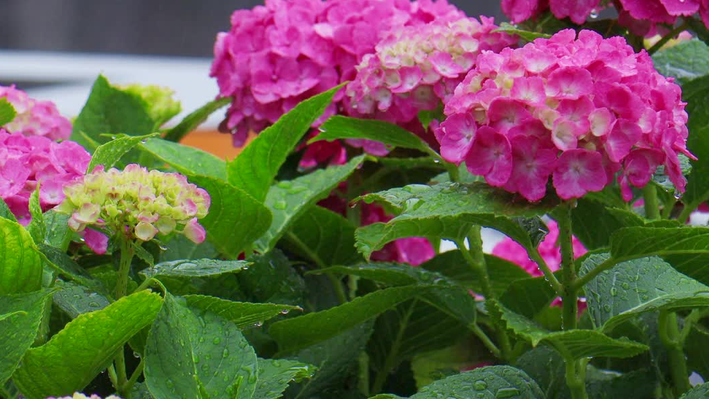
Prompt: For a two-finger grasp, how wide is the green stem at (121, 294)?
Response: About 0.5 cm

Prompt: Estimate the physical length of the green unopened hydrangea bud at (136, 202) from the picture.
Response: About 8.1 cm

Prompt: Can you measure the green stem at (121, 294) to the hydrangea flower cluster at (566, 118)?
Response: About 28.0 cm

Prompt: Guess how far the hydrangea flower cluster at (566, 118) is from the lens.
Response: About 88.5 cm

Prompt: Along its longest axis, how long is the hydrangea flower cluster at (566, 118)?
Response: About 14.4 cm

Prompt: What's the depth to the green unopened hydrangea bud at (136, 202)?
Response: About 89.9 cm

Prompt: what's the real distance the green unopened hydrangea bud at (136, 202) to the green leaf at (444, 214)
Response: About 17.5 cm

